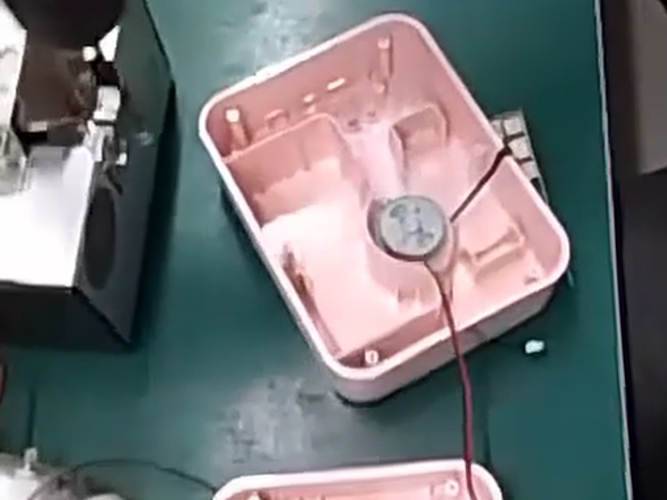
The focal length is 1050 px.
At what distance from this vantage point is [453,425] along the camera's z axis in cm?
39.6

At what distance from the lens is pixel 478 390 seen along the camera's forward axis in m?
0.40

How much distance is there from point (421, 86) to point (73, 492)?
20.9cm

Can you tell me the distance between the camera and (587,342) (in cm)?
40.7

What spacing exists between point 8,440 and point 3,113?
0.13m

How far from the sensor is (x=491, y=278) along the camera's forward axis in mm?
397

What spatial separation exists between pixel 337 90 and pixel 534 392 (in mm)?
148

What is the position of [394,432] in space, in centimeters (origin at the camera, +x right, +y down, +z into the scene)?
(2.3, 6.9, 39.8)

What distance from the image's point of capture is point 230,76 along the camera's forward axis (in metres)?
0.46

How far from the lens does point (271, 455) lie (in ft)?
1.30

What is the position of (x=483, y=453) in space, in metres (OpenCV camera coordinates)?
(0.056, 0.076, 0.390)

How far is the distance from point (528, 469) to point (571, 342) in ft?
0.17

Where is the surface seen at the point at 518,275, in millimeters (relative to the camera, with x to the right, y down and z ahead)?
(71, 10, 394)

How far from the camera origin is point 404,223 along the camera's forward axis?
0.38m

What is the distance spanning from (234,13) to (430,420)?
0.659ft

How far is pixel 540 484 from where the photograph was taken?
1.276 feet

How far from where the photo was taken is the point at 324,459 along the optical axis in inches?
15.54
